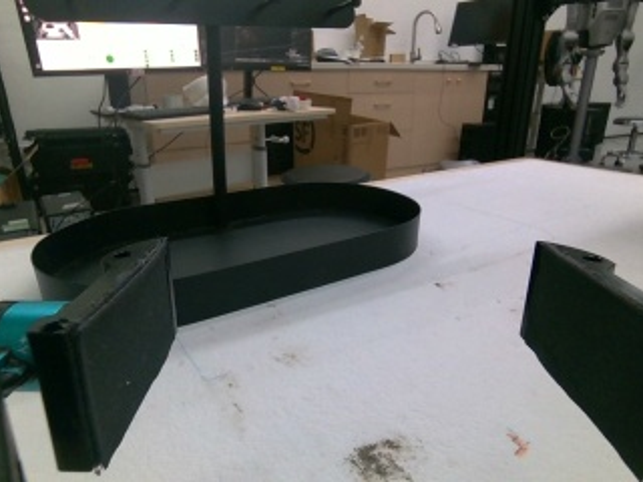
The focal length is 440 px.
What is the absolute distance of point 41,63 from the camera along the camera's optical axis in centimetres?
137.6

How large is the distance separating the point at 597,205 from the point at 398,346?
1.231 feet

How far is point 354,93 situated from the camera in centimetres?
277.5

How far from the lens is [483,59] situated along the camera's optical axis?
3249 mm

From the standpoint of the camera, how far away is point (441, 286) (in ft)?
0.992

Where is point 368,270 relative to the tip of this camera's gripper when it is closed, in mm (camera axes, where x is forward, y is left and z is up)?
(208, -29, -14)

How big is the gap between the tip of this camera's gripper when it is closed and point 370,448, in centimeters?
9.5

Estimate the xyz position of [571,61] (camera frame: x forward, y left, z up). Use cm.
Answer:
(293.9, -166.0, 119.7)

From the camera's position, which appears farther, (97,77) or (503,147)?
(97,77)

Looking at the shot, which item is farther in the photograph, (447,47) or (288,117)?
(447,47)

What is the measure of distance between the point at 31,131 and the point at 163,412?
2735mm

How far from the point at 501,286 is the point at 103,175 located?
2479 mm

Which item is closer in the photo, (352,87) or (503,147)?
(503,147)

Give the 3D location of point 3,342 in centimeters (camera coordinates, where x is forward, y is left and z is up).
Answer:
(6.9, 5.2, -1.7)

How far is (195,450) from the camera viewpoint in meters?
0.168

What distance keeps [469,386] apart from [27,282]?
299 mm

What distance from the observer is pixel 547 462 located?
166 millimetres

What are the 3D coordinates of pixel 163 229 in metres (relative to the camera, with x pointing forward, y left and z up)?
(0.381, 0.140, 0.010)

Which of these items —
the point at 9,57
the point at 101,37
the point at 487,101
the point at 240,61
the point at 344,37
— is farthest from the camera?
the point at 487,101

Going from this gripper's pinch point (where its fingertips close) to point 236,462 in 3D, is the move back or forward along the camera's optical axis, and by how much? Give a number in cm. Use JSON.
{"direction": "forward", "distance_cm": 4.9}

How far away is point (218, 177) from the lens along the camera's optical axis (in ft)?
1.249

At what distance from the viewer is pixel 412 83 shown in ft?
9.706

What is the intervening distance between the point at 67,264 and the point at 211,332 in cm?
15.2

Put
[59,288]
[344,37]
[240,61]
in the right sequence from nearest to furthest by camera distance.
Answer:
[59,288] < [240,61] < [344,37]

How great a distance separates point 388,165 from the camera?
10.211ft

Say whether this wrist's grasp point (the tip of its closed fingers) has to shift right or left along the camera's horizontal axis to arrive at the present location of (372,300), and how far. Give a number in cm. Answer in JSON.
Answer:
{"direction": "right", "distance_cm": 2.7}

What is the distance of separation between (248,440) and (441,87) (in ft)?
10.659
